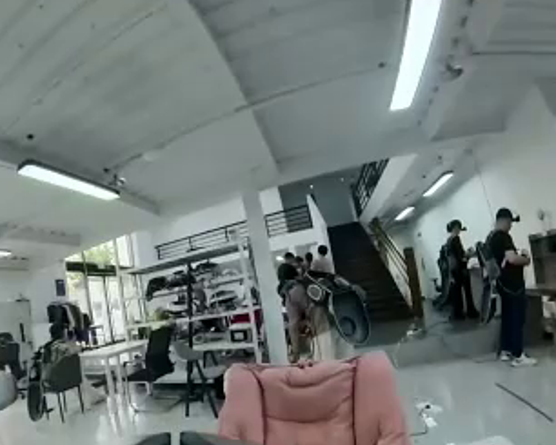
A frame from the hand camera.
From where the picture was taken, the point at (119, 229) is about 4.1 m away.
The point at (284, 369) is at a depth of 1.0 m.
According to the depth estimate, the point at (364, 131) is 3.6 m from the camera.
